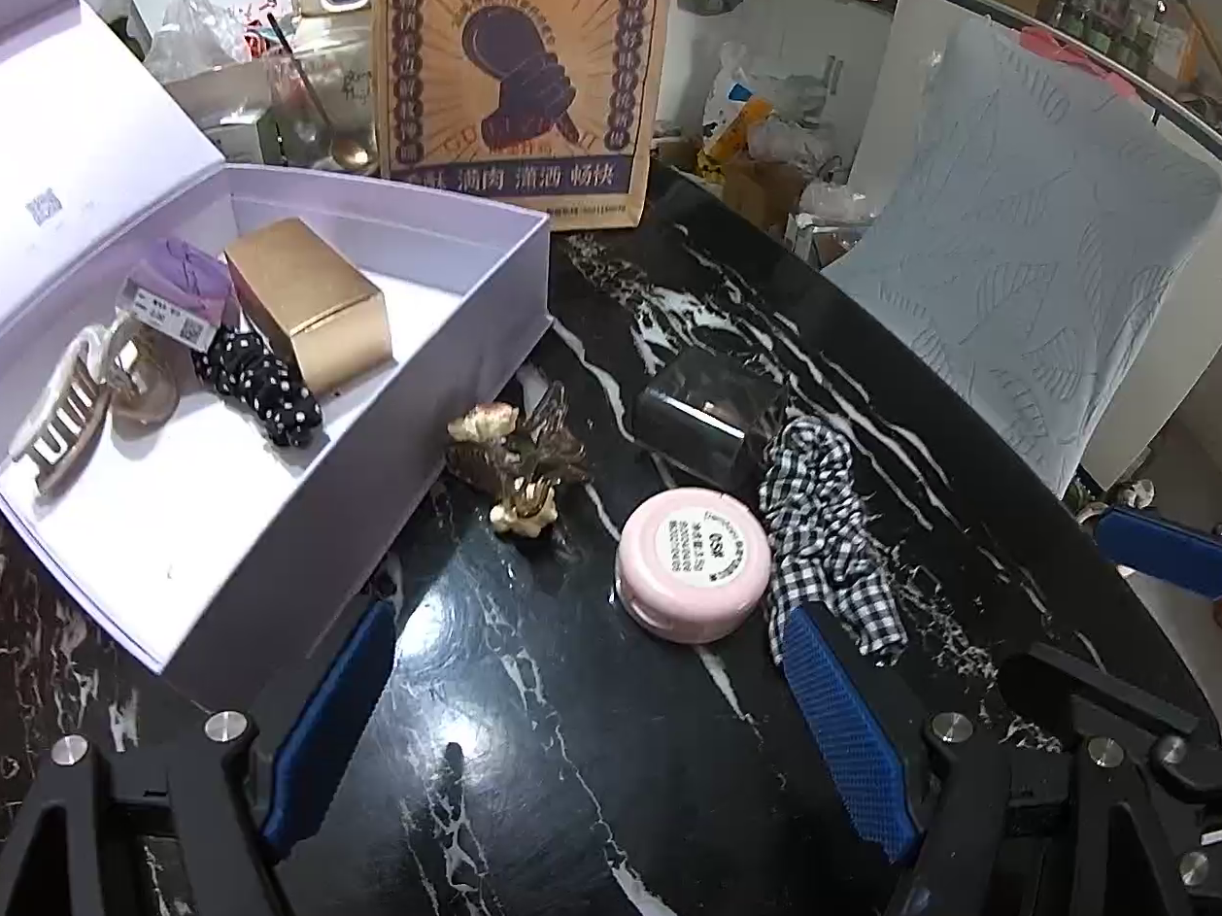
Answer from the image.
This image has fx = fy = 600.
- Would the black polka-dot scrunchie be cut away before the middle if you cropped the photo bit by bit from its right side?
- No
- If the black polka-dot scrunchie and the round pink compact are sorted by x with reverse=True, which ends up last, the round pink compact or the black polka-dot scrunchie?
- The black polka-dot scrunchie
